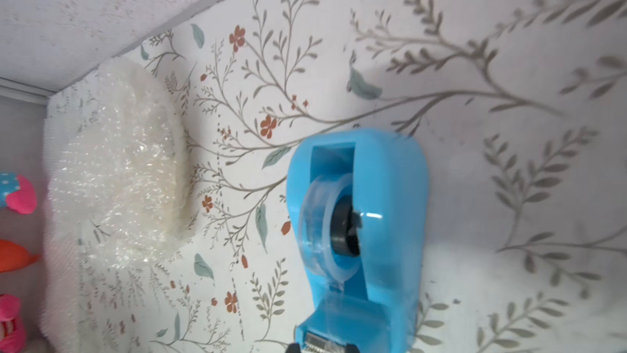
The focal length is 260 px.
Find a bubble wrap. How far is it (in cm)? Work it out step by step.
Pixel: (120, 179)
Opposite edges: (118, 59), (118, 267)
Apparent size = 267 - 59 = 208 px
Real size ~ 17.7 cm
Distance = focal length * real size / apparent size = 260 * 17.7 / 208 = 22.1 cm
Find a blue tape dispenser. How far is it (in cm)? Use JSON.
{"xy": [357, 190], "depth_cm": 10.1}
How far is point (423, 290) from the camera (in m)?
0.130
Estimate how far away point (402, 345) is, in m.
0.120
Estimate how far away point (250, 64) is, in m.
0.197
